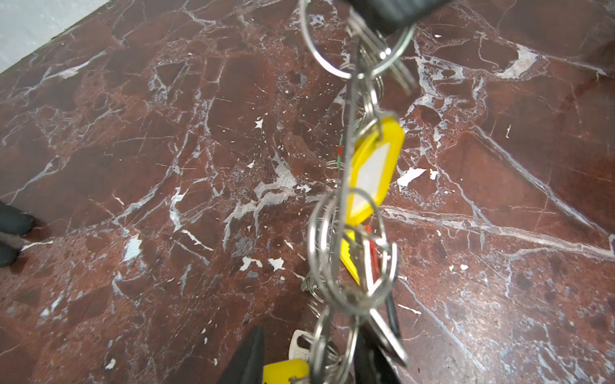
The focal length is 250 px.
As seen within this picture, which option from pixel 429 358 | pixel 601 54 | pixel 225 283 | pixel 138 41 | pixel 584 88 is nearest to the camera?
pixel 429 358

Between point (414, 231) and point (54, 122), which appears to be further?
point (54, 122)

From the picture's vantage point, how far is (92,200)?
234mm

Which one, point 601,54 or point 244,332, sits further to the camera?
point 601,54

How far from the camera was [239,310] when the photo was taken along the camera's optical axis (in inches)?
6.91

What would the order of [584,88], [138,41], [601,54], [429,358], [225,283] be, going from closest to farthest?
[429,358], [225,283], [584,88], [601,54], [138,41]

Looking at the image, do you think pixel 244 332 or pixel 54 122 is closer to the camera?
pixel 244 332

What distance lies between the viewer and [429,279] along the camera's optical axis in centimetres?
17.4

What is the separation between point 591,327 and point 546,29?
1.030 ft

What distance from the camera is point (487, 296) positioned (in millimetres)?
166

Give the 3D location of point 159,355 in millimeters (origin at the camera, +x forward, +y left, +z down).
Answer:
(166, 101, 104)

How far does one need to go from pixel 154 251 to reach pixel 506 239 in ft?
0.907

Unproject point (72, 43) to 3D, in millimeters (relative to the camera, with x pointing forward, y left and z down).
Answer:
(376, 352, -207)

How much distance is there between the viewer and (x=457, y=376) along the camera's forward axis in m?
0.147

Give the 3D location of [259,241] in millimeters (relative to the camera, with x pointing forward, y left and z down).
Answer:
(200, 39, 38)

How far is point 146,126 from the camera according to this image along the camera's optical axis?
0.901 ft

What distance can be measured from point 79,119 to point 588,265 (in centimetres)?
49.4

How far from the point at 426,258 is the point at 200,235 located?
0.180m

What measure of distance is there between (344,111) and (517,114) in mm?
165

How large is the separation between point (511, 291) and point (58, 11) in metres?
0.670

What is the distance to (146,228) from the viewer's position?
214 millimetres

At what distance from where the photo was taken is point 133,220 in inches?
8.63

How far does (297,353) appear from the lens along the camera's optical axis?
15.9 centimetres
